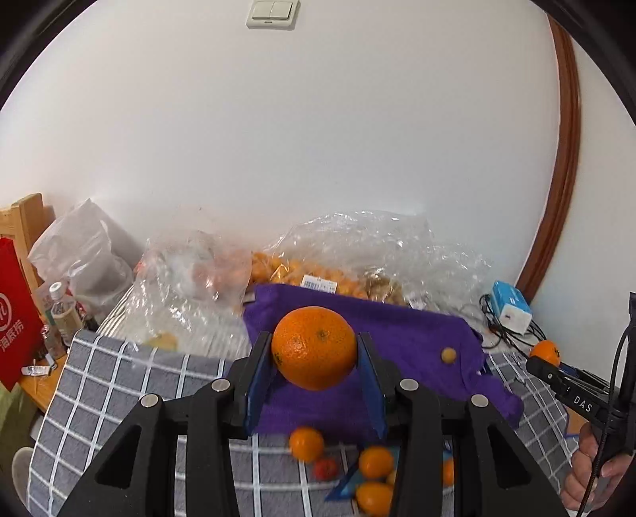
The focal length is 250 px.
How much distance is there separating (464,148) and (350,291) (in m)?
0.385

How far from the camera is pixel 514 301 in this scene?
41.5 cm

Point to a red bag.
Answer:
[16, 310]

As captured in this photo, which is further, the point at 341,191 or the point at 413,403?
the point at 341,191

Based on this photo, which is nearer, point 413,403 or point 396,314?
point 413,403

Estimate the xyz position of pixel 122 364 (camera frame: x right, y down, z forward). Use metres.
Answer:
(-0.218, 0.101, 0.202)

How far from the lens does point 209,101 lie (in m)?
0.328

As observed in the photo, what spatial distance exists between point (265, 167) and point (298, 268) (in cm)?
19.3

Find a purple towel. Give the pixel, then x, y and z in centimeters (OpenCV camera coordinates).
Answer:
(413,342), at (15.3, 10.3, 34.6)

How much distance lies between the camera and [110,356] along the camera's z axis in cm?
20.1

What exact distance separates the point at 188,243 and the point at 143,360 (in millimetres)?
177

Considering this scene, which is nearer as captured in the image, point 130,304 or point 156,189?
point 130,304

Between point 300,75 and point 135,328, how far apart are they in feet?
1.527

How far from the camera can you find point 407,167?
0.410 m

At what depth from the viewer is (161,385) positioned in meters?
0.206

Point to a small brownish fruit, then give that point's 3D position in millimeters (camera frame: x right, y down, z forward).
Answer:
(449, 354), at (199, 116, 306)

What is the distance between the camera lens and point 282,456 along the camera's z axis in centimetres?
18.1

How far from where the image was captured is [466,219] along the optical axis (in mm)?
463

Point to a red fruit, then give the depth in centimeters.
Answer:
(325,468), 16.3 centimeters

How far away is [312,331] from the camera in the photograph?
0.341ft

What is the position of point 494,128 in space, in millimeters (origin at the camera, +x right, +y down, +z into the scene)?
(401, -327, 354)
